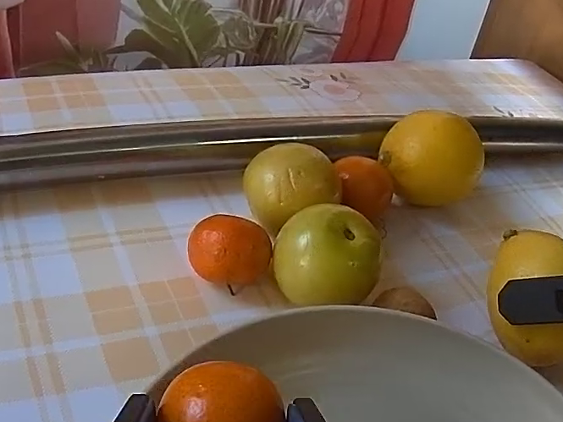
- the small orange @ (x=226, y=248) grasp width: 36 mm
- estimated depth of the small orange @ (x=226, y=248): 263 mm
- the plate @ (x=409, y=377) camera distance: 241 mm
